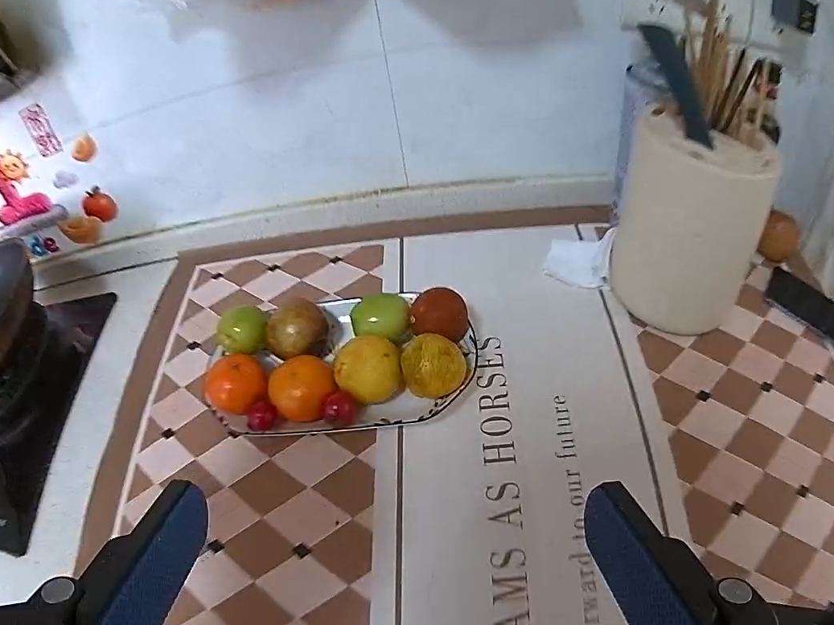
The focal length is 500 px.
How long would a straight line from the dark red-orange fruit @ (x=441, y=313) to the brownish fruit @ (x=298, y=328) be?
13.6 centimetres.
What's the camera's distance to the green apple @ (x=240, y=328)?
48.2 centimetres.
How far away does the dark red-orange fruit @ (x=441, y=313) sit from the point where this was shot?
45.4 centimetres.
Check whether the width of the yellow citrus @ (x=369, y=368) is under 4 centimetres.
No.
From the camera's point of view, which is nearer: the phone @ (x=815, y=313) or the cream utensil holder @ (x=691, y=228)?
The cream utensil holder.
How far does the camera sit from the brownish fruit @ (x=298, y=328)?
47.2 centimetres.
